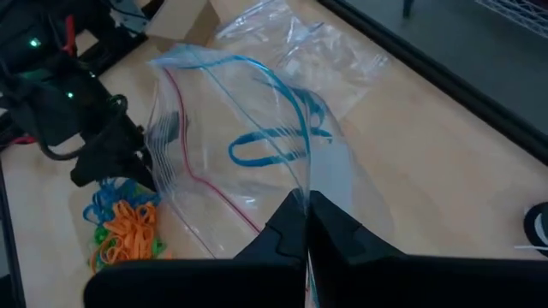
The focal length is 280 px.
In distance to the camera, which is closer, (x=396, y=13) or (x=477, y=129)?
(x=477, y=129)

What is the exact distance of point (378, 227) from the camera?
0.352 meters

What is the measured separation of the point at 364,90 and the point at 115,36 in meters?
0.523

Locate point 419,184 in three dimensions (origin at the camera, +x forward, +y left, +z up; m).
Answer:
(0.358, -0.185, -0.038)

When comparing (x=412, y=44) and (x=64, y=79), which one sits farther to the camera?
(x=412, y=44)

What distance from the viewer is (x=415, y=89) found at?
0.407m

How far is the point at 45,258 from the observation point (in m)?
0.470

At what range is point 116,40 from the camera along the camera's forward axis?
1.930 feet

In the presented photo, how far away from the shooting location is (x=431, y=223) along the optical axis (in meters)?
0.338

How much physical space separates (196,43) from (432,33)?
0.414 m

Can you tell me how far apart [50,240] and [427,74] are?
0.677m

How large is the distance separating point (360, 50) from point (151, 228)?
435mm

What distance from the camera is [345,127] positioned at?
41.4cm

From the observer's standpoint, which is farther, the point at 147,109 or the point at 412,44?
the point at 147,109

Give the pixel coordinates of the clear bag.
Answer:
(224,138)

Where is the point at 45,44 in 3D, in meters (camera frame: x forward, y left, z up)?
(0.299, 0.250, 0.121)

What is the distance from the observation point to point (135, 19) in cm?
59.8

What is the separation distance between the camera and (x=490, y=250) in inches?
12.33
